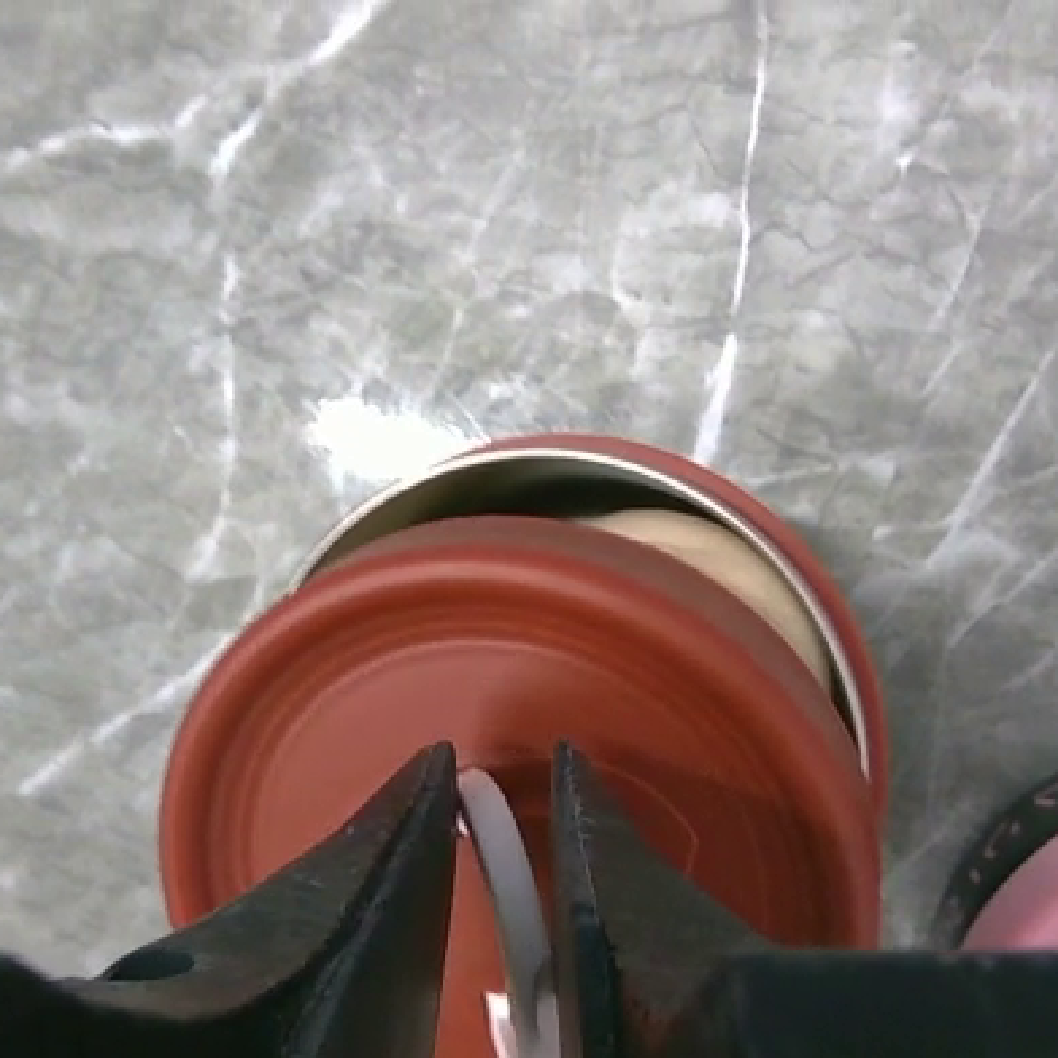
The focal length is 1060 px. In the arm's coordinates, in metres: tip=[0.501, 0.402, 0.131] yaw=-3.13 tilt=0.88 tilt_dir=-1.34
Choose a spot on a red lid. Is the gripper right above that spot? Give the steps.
Red lid: pixel (500, 635)
Going straight down, the gripper lands at: (497, 774)
Gap right in the image ≈ -0.001 m
Gap up in the image ≈ 0.020 m
Image right, in the arm's axes = (cos(yaw), sin(yaw)) = (cos(-3.13), sin(-3.13)) = (-1.000, -0.012)
Image up, in the arm's axes = (-sin(yaw), cos(yaw)) = (0.012, -1.000)
Move = gap right × image right + gap up × image up = -0.001 × (-1.000, -0.012) + 0.020 × (0.012, -1.000) = (0.001, -0.020) m
Target = tip + move = (0.501, 0.402) + (0.001, -0.020) = (0.502, 0.382) m
Length of the move = √(0.001² + (-0.020)²) = 0.02002 m
Lined up (within 0.02 m)? 0.02002 ≥ 0.02, so no
